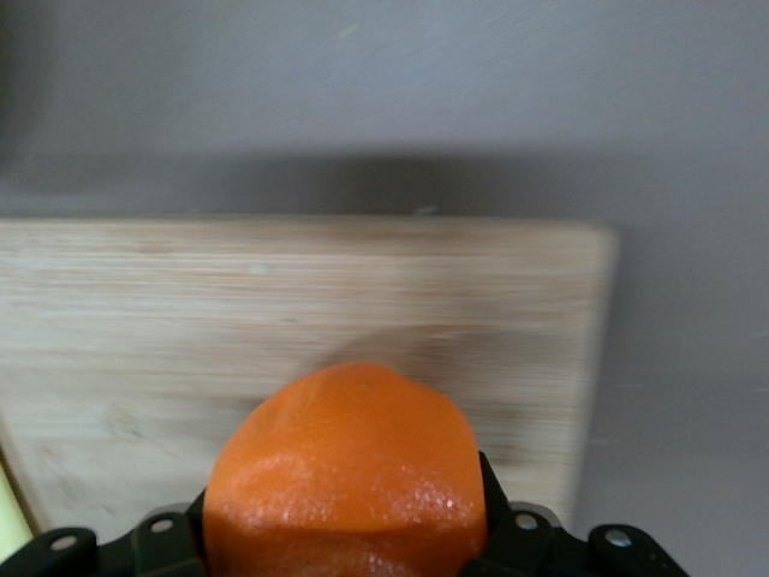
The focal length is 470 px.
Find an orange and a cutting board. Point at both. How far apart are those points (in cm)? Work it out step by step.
Orange: pixel (349, 477), depth ~ 10.3 cm
Cutting board: pixel (148, 331), depth ~ 16.7 cm
Offset across the image ~ 8.2 cm
Depth offset = 16.7 - 10.3 = 6.4 cm
Total distance = sqrt(offset across the image**2 + depth offset**2) = sqrt(8.2**2 + 6.4**2) = 10.4 cm
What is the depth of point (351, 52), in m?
0.14
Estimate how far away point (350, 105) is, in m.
0.15
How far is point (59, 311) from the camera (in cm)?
16.7
